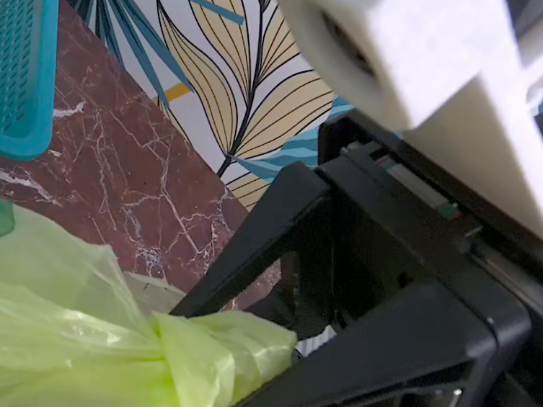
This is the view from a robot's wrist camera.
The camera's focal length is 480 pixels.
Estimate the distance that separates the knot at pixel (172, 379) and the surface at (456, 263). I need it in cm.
7.6
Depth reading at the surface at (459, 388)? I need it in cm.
12.5
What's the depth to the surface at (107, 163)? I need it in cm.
52.1
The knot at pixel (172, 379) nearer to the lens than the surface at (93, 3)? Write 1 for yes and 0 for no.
1
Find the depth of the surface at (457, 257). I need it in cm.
13.5
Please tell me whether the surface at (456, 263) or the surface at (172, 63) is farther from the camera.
surface at (172, 63)
